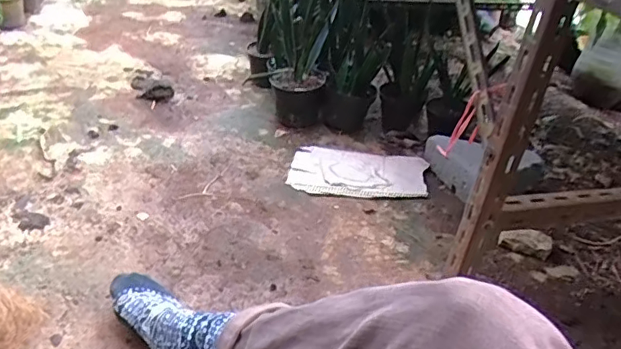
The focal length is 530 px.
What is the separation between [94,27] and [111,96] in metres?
0.637

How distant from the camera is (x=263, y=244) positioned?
998 millimetres

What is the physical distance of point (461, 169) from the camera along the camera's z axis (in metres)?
1.165

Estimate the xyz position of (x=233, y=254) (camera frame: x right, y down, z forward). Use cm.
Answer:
(-14.0, 14.5, 96.7)

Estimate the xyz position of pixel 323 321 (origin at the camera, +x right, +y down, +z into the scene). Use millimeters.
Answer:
(12, 133, 481)

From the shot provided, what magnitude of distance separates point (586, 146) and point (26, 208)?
154.4 cm

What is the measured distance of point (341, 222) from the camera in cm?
107.2

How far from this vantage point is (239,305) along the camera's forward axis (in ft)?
2.845

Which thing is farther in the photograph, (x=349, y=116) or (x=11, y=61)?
(x=11, y=61)

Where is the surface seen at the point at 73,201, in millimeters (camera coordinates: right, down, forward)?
(-470, 54, 1057)

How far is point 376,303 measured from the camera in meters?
0.433

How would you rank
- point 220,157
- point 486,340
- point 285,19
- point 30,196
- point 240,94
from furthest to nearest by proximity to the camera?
point 240,94 → point 285,19 → point 220,157 → point 30,196 → point 486,340

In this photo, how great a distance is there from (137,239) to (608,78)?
2.055 meters

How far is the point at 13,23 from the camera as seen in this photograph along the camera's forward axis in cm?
185.9

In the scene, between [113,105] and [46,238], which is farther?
[113,105]

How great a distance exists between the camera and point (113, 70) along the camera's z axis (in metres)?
1.633

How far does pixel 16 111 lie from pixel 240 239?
29.82 inches

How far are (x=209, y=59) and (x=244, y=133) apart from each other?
522 millimetres

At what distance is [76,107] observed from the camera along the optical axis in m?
1.400

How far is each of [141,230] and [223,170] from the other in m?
0.258

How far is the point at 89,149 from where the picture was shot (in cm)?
122.4

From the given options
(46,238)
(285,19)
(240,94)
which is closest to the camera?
(46,238)

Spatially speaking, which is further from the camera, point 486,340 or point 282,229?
point 282,229
